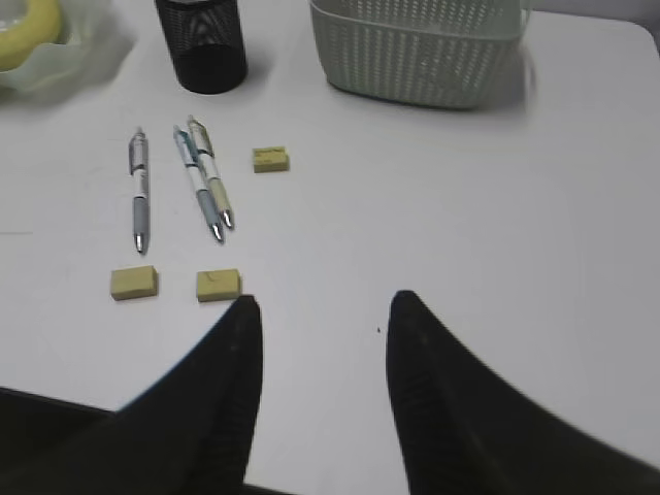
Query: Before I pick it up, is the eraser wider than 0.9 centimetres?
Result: Yes.
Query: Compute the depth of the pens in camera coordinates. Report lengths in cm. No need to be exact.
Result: 44 centimetres.
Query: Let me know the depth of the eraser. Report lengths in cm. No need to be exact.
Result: 38 centimetres.
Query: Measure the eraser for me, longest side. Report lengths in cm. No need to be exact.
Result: 3 centimetres.
